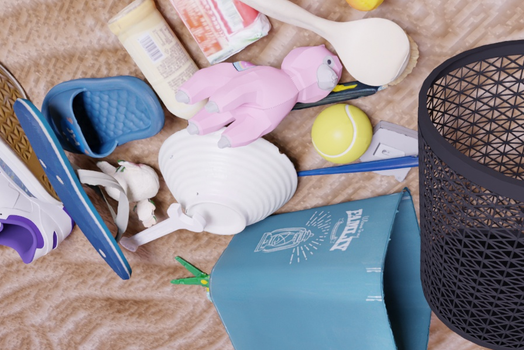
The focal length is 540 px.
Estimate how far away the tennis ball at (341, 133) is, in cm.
58.8
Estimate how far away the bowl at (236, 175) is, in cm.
65.3
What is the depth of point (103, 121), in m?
0.632
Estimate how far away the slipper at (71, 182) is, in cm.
70.5
